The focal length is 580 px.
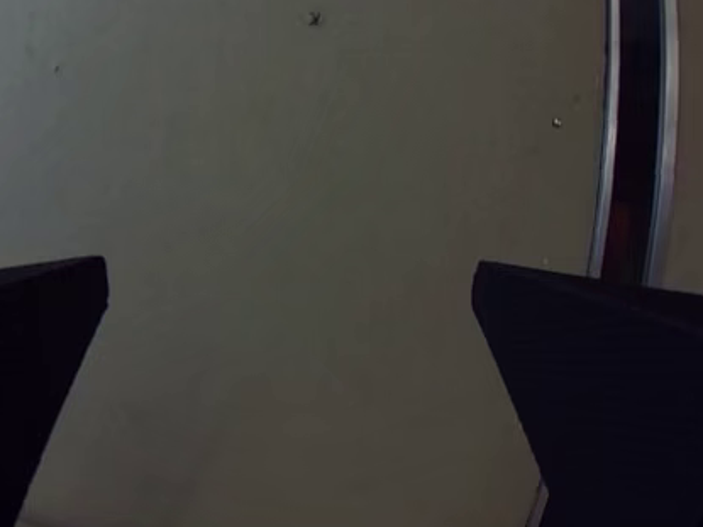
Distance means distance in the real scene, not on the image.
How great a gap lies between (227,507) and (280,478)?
2.89 inches

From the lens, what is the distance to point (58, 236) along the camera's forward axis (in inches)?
23.58

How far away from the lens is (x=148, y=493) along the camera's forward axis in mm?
629

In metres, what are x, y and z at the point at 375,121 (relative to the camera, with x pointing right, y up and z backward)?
(0.027, 0.156, -0.631)

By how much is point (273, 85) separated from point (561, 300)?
1.900 feet

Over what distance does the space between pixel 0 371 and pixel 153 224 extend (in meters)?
0.57

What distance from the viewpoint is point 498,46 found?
64.2 cm

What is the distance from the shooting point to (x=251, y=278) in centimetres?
62.7

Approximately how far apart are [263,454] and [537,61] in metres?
0.56

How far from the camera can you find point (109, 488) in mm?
624

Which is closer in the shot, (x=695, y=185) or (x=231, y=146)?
(x=231, y=146)

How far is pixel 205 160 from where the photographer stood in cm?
61.2

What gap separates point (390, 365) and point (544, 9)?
1.523 ft

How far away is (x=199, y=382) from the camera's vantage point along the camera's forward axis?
628 mm

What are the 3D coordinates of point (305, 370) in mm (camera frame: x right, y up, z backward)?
(-48, -120, -640)

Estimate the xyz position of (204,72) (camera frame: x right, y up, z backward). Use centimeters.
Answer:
(-16.3, 21.0, -60.5)

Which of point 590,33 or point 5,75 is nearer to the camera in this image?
point 5,75

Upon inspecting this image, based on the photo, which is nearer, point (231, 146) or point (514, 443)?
point (231, 146)

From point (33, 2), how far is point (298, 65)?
0.34 metres

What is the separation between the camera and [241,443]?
2.092ft

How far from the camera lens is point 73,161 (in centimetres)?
59.5
